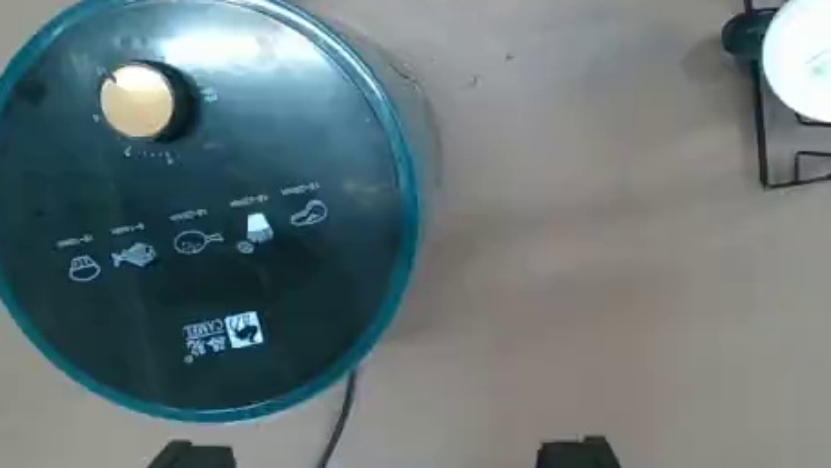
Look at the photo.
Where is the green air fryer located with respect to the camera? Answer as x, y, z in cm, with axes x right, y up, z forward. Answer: [-10.5, -1.9, 33.0]
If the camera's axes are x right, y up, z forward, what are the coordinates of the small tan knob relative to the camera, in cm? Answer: [-12.4, 5.6, 29.7]
